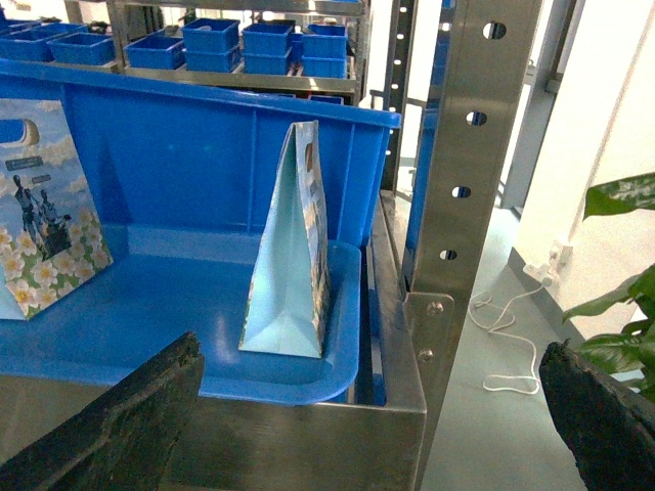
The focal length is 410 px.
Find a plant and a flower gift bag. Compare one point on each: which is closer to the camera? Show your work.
Plant: at (626, 352), depth ≈ 89.9 cm
Flower gift bag: at (53, 246), depth ≈ 33.3 cm
Compare the depths: 33.3 < 89.9
Closer: flower gift bag
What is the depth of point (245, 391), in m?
0.206
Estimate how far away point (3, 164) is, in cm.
29.8
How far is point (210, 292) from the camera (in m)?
0.382
